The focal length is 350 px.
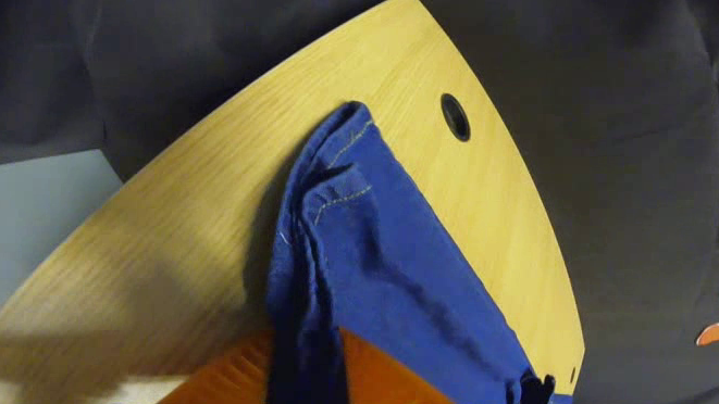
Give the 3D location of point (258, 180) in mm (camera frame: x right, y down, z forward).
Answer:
(-46, -11, 155)

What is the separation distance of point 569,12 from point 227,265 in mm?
472

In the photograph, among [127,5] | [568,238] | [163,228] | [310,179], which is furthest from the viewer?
[568,238]

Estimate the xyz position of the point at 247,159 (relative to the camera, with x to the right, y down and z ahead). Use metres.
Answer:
(-0.051, -0.023, 0.153)

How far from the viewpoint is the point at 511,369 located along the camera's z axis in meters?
0.316

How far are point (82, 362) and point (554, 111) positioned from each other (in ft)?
1.871

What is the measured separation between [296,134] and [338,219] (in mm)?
57

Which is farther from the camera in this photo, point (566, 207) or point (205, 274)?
point (566, 207)

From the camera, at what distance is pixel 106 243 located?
0.321 ft

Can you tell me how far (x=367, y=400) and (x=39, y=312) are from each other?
0.109 meters

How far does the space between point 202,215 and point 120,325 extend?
2.38 inches

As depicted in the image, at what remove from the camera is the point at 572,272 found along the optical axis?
0.670 meters

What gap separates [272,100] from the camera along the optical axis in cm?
17.4

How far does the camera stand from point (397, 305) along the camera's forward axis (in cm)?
20.2

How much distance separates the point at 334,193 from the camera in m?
0.176

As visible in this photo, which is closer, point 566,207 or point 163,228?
point 163,228

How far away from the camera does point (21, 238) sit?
511 mm

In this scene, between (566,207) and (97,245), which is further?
(566,207)

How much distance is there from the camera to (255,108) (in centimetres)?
16.3

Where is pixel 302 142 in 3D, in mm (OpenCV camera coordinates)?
(-30, -36, 183)

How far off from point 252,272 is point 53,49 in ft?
1.721

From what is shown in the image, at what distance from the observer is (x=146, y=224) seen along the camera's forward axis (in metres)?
0.111

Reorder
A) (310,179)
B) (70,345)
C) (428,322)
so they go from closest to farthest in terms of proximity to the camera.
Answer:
(70,345) < (310,179) < (428,322)
